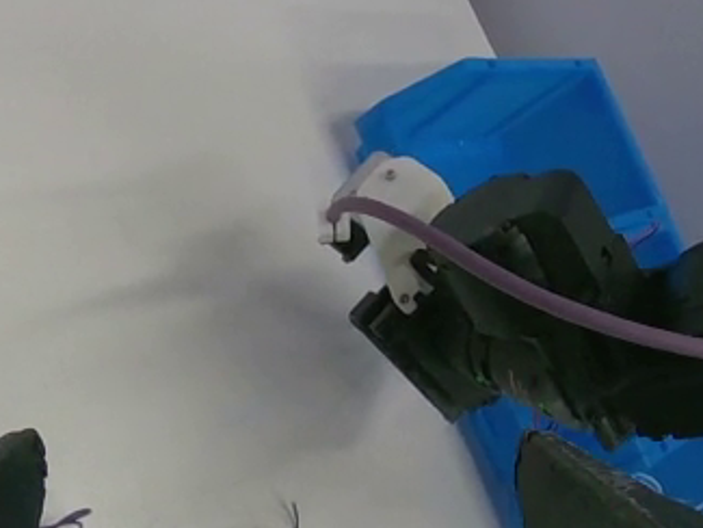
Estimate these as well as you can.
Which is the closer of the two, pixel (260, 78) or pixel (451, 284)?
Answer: Going with pixel (451, 284).
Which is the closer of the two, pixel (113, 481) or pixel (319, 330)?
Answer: Going with pixel (113, 481).
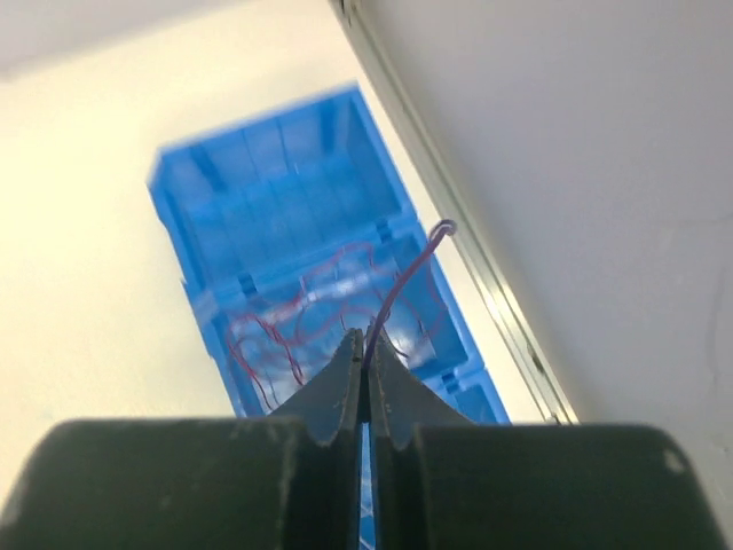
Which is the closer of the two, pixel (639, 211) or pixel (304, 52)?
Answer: Going with pixel (639, 211).
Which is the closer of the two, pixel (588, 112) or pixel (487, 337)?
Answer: Going with pixel (588, 112).
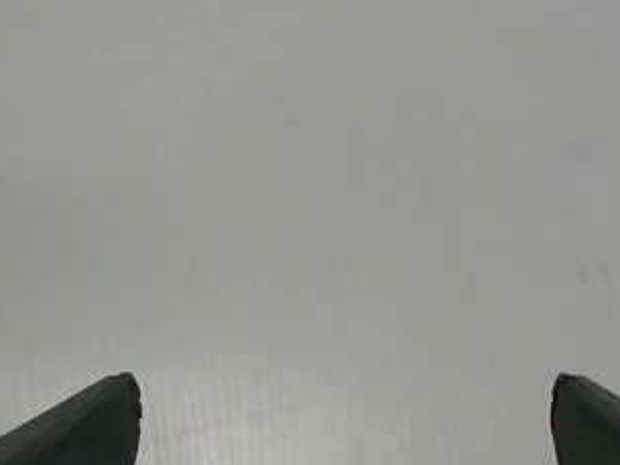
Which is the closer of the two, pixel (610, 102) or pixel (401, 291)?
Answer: Going with pixel (401, 291).
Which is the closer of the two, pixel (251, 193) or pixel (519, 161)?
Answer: Going with pixel (251, 193).
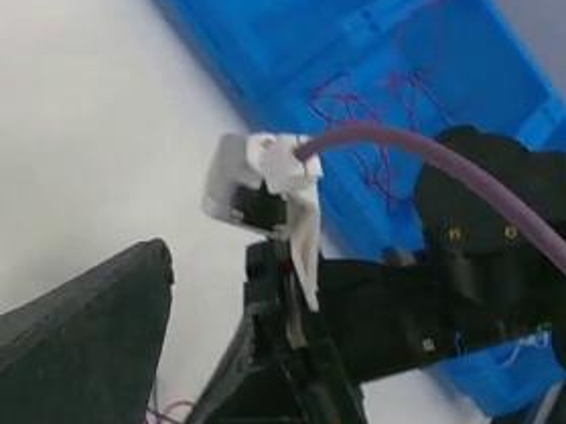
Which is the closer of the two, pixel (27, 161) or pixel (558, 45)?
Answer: Going with pixel (27, 161).
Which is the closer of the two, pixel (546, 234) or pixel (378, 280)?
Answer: Going with pixel (546, 234).
